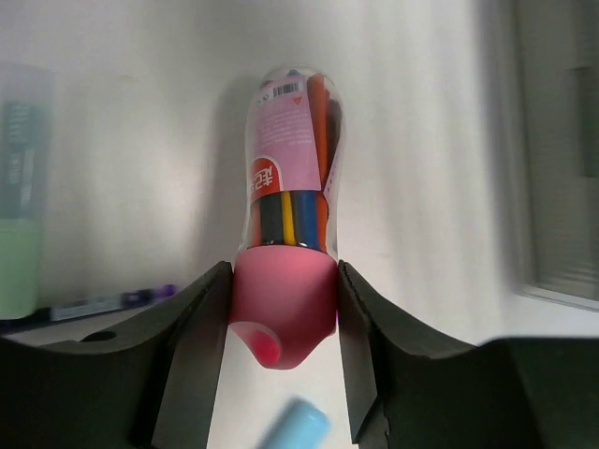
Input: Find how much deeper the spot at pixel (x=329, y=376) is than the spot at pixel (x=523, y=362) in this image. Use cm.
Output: 20.6 cm.
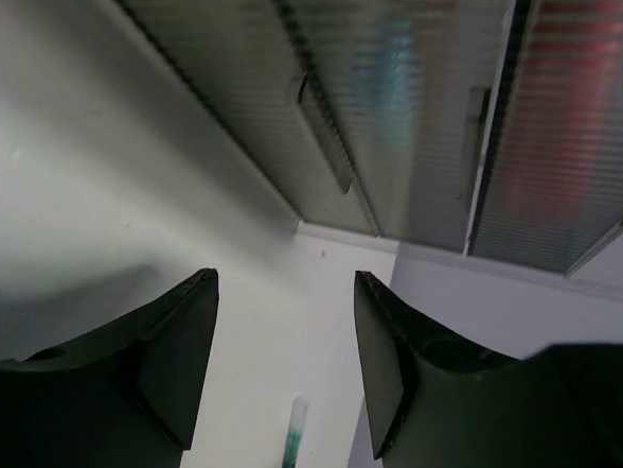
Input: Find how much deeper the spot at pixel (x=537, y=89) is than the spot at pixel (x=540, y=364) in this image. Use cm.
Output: 7.1 cm.
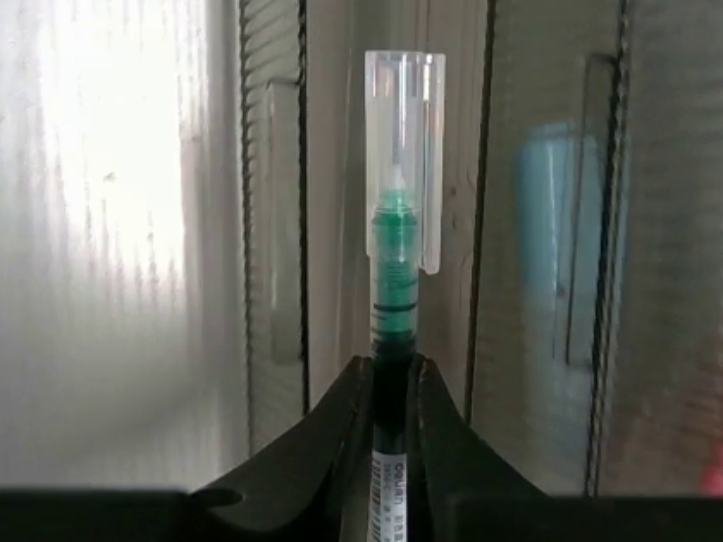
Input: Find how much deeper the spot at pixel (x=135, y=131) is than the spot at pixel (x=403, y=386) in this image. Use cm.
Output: 7.4 cm.
